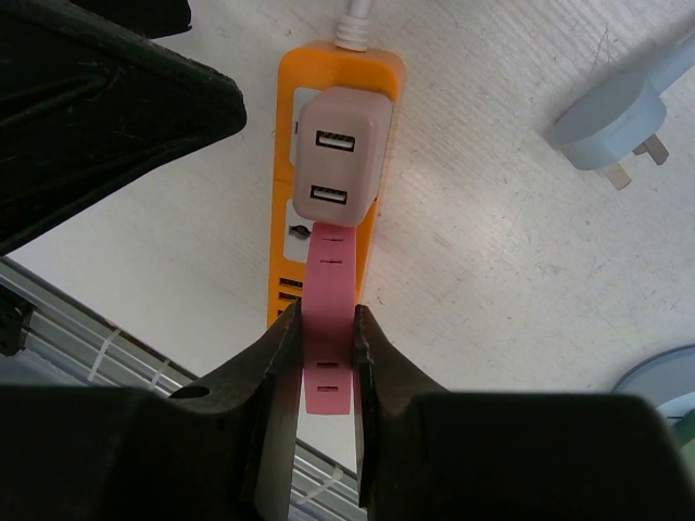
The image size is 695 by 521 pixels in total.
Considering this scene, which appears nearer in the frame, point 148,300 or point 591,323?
point 591,323

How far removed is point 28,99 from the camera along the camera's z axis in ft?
0.293

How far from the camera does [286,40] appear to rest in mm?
190

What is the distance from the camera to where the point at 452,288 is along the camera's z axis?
24.1 centimetres

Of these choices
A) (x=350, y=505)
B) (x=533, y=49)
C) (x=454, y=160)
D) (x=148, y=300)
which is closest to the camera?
(x=533, y=49)

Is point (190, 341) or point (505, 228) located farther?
point (190, 341)

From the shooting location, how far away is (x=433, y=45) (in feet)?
0.589

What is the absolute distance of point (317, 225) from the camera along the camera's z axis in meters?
0.155

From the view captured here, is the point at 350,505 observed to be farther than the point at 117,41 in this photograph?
Yes

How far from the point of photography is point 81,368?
0.360 metres

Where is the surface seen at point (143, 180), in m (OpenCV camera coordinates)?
(-0.118, -0.050, 0.245)

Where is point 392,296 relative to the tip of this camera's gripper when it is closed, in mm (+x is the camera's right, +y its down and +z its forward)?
(33, 1, 103)

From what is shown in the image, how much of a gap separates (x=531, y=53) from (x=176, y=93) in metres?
0.145

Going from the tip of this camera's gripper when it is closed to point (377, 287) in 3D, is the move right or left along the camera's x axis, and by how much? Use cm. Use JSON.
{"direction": "right", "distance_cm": 2.4}

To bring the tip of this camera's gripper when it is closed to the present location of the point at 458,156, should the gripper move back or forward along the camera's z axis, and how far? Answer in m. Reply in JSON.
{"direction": "forward", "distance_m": 0.053}

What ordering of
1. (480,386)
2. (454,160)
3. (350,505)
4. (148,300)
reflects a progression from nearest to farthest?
(454,160) → (480,386) → (148,300) → (350,505)

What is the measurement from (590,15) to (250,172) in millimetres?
167

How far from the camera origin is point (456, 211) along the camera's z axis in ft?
0.710

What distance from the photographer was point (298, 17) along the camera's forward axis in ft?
0.605

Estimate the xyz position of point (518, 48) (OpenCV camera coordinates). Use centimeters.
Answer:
(7.0, -9.0, 17.4)

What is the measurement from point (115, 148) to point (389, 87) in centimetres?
10.2

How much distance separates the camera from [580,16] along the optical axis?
16.4 cm

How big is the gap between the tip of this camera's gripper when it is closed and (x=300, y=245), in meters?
0.068

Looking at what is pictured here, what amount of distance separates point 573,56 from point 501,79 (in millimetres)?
29

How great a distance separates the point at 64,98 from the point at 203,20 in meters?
0.126

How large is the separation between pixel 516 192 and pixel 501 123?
3.5 cm

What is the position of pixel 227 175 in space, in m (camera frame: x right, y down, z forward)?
(-0.066, -0.050, 0.232)
